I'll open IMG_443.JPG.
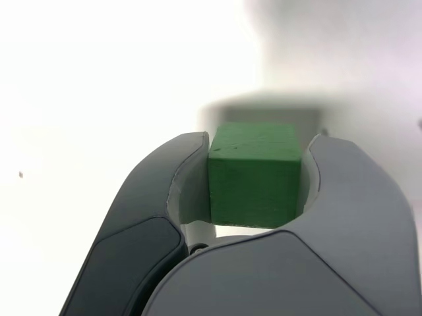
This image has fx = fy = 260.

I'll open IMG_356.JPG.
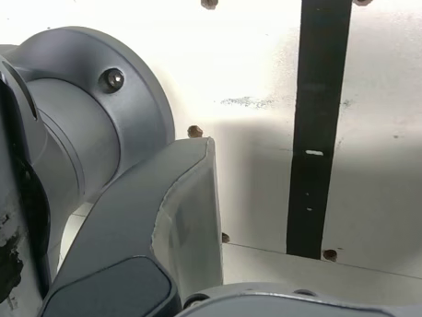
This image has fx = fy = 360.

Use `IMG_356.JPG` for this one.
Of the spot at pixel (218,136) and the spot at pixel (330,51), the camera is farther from the spot at pixel (218,136).
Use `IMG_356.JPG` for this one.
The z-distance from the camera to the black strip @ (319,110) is 0.169 metres.
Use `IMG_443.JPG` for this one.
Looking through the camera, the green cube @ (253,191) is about 0.109 metres away.
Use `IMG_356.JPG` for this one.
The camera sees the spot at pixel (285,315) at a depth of 0.056 metres.
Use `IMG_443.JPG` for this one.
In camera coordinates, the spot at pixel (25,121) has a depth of 0.200 metres.
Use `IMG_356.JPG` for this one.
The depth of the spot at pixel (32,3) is 0.190 metres.
